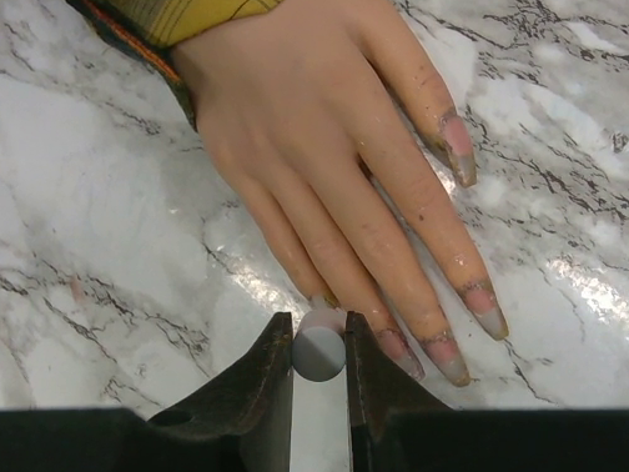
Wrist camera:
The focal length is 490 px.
Query: Find the distance between the point at (199, 182) and the camera. Use centimeters. Write numbers in words.
Result: Twenty-one centimetres
Query: depth from camera for the point at (509, 66)
Use centimeters. Write numbers in words.
Result: Eighteen centimetres
Query: What's the length of the vector from the point at (509, 66) to the point at (365, 175)? Use centimeters. Write numbers in words.
Result: Seven centimetres
Query: Between the point at (235, 140) and the point at (529, 159), what's the distance? Use centimeters. Write numbers in words.
Result: Eleven centimetres
Query: Depth reading at the point at (365, 175)? Use centimeters. Write numbers in words.
Result: Seventeen centimetres
Query: I'd like to know the distance between the point at (251, 234) and the point at (219, 314). Use centimeters. Write numbers in words.
Result: Four centimetres
Query: What is the distance between the camera and the point at (219, 314)? Use centimeters. Write numbers in words.
Result: Twenty-one centimetres
Query: At what distance from the camera does the point at (235, 140) appear? Use centimeters. Write numbers in words.
Result: Eighteen centimetres
